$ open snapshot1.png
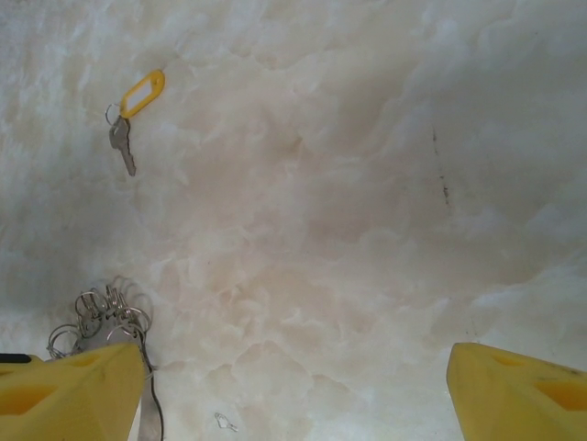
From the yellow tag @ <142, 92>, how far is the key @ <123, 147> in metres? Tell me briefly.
Roughly 0.04m.

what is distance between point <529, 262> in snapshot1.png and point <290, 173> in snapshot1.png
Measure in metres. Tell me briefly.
Straight line: 0.11m.

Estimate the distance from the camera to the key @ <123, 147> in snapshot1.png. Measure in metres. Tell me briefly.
0.28m or so.

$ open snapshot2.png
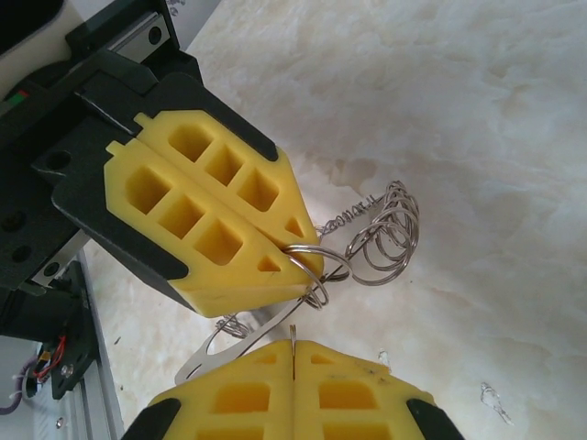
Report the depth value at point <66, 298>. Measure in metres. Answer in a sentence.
The camera is 0.43m from point <66, 298>.

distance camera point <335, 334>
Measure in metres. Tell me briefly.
Estimated at 0.21m.

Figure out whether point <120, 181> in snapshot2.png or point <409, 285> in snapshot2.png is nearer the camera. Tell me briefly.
Point <120, 181> in snapshot2.png.

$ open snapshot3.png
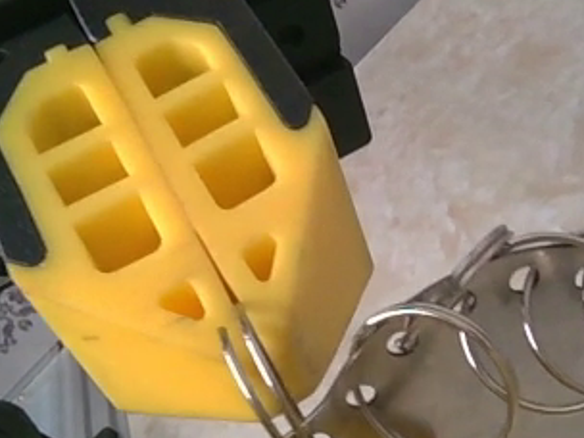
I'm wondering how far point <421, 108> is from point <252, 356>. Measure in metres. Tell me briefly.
Best guess: 0.54m.

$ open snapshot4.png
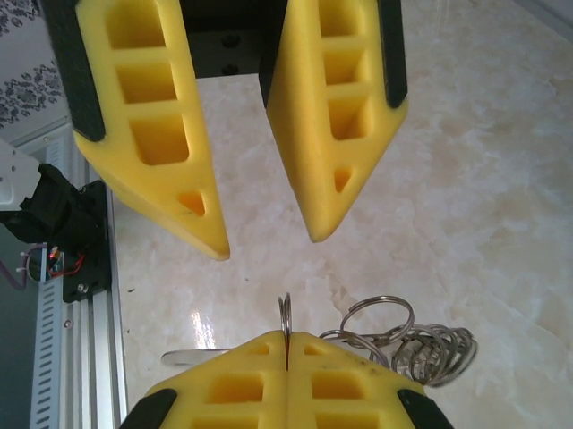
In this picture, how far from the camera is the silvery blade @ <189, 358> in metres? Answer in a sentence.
Its depth is about 0.41m.

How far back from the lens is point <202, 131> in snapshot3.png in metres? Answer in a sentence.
It's 0.12m away.

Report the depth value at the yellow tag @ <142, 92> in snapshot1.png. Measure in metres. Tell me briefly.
Around 0.27m.

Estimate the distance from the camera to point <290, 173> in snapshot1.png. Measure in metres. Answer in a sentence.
I'd say 0.19m.

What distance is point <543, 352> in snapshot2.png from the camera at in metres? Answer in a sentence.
Point <543, 352> in snapshot2.png sits about 0.15m away.

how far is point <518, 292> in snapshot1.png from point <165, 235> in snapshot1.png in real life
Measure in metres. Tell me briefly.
Roughly 0.20m.

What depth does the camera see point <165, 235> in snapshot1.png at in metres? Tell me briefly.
Maybe 0.24m.

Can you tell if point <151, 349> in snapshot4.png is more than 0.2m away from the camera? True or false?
true

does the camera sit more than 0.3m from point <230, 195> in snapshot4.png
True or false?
true

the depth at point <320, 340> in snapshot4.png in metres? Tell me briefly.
Around 0.08m.

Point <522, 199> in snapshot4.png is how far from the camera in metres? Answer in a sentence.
The depth is 0.40m.

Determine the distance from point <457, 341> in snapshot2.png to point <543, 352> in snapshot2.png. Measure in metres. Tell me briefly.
~0.03m

